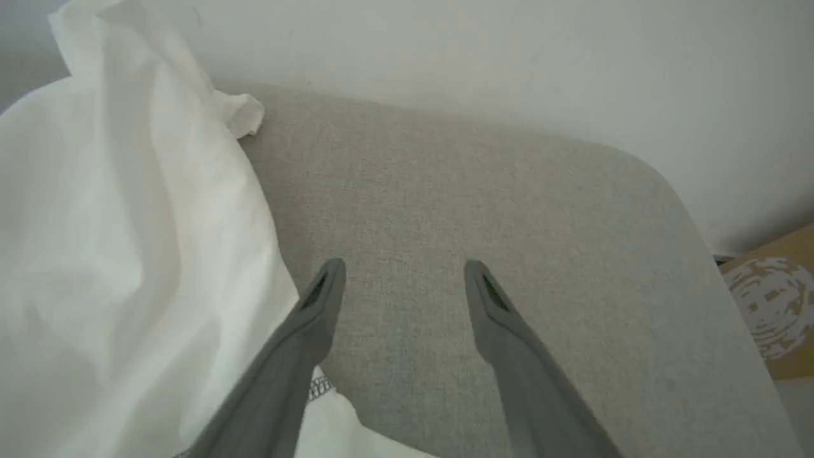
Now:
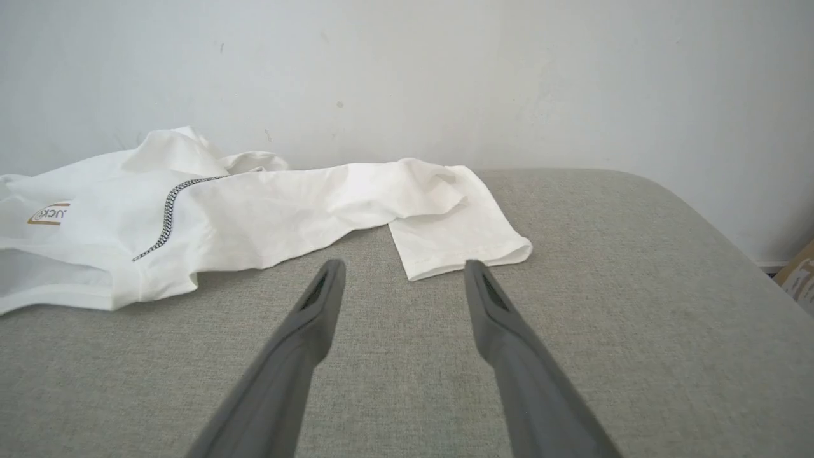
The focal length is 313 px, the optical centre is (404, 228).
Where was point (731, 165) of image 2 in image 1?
[735, 160]
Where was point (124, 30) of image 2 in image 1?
out of view
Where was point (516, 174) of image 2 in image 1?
[522, 142]
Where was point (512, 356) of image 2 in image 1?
on the gripper
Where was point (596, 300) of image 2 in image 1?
[586, 349]
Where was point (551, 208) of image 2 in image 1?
[557, 206]
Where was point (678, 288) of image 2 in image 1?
[668, 337]
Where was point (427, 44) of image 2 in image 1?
out of view
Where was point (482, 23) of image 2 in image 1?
out of view
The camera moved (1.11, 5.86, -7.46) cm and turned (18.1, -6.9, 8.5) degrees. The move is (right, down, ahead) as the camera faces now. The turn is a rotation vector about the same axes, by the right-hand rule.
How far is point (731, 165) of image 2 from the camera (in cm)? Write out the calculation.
Same point in image 1: (735, 160)
Lens distortion: too large to triangulate
Depth by eye ≈ 48.9 cm
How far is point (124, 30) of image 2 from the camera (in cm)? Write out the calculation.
Same point in image 1: out of view, so can't triangulate
Depth by eye ≈ 40.4 cm
